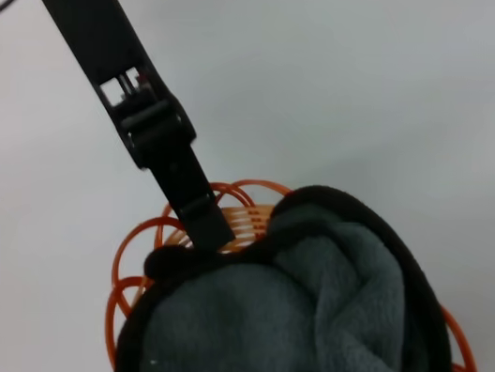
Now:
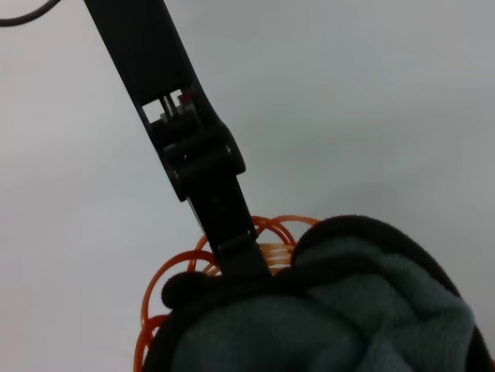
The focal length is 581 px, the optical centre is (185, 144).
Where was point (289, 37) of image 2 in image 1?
[246, 18]
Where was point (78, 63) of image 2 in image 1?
[47, 57]
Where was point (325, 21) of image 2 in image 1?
[280, 0]
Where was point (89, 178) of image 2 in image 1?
[66, 165]
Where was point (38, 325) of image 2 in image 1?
[28, 307]
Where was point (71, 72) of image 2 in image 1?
[41, 66]
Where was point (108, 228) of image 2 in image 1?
[87, 211]
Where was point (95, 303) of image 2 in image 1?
[79, 282]
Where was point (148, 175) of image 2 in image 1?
[122, 158]
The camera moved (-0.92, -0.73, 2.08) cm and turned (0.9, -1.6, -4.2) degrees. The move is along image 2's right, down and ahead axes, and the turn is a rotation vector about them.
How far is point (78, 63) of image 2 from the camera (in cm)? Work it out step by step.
Match in image 1: (47, 57)
Lens distortion: small
With the camera's turn undone = (47, 57) rotated by (-0.9, 1.6, 4.2) degrees = (71, 58)
Parallax in x = 71 − 78 = -7 px, too small to triangulate
Estimated depth ≈ 42.6 cm
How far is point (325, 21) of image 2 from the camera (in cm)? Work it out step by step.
Match in image 1: (280, 0)
Lens distortion: small
With the camera's turn undone = (280, 0) rotated by (-0.9, 1.6, 4.2) degrees = (306, 17)
Parallax in x = 306 − 325 = -19 px
Pixels from centre = 306 − 185 = 121 px
Depth = (focal length × move right − pixels from centre × move ahead) ÷ parallax = (581 × (-0.92) − 121 × 2.08) ÷ (-19) = (-534.52 − 251.68) ÷ (-19) = -786.2 ÷ (-19) = 41.4 cm
